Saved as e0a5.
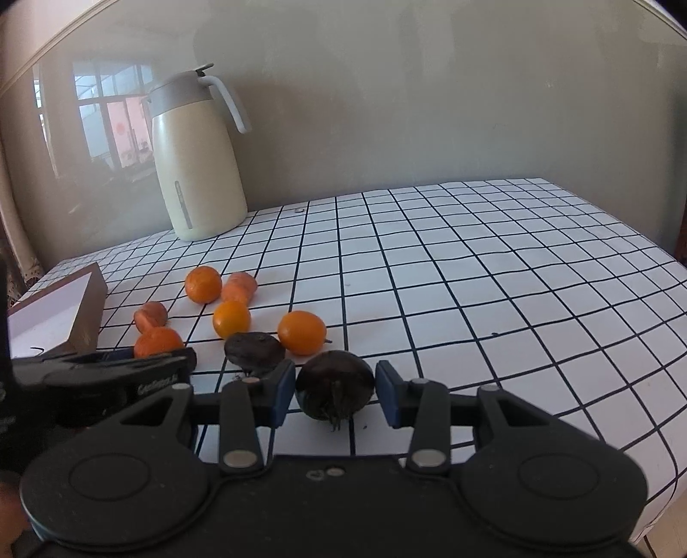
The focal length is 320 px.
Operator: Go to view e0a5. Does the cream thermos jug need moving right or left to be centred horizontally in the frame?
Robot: right
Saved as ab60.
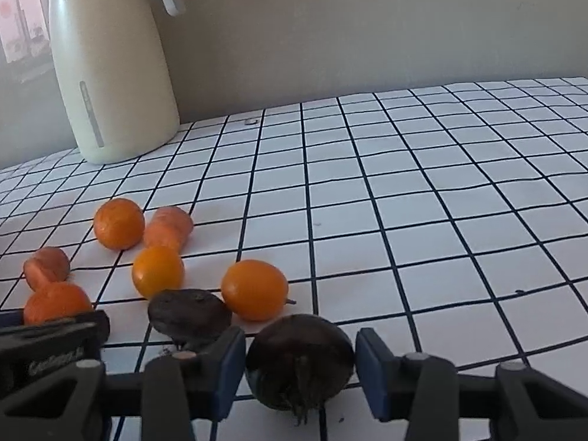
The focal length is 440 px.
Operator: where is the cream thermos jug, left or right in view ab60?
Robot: left
